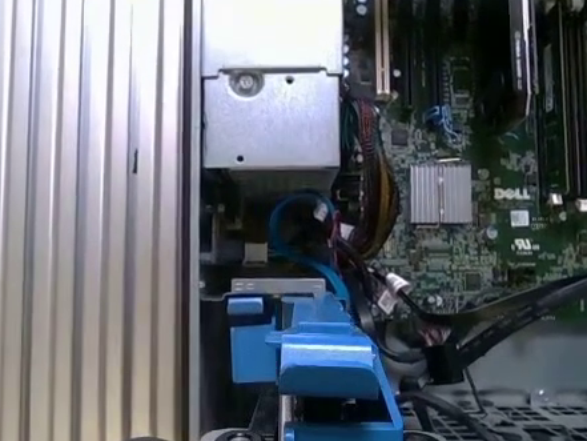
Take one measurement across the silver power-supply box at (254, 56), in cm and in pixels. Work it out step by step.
Real size ≈ 6.4 cm
Endpoints: (202, 56), (342, 56)
Apparent size = 342 - 202 = 140 px
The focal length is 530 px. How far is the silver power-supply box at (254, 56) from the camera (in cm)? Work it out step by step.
Distance from the camera = focal length · real size / apparent size = 530 · 6.4 / 140 = 24.2 cm
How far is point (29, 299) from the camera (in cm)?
40.0
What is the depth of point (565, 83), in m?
0.37
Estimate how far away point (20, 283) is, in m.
0.40
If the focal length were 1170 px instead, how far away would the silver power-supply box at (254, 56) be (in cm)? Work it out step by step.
Distance from the camera = focal length · real size / apparent size = 1170 · 6.4 / 140 = 53.5 cm
